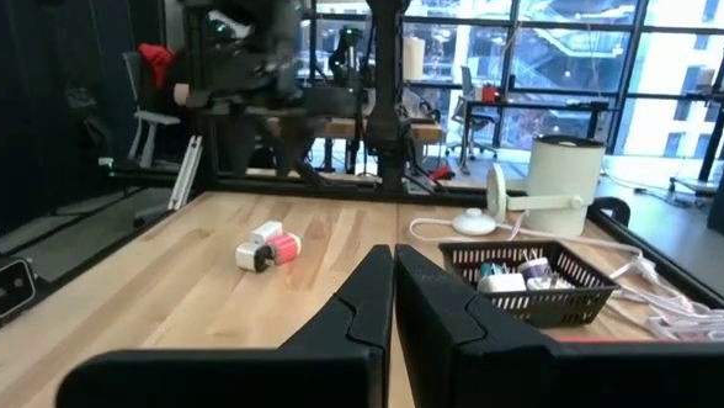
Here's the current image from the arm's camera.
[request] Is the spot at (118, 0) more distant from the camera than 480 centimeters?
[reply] No
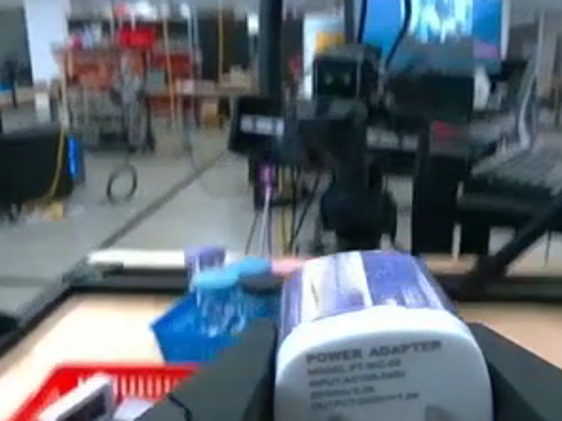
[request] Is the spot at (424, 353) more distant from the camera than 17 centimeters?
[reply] No
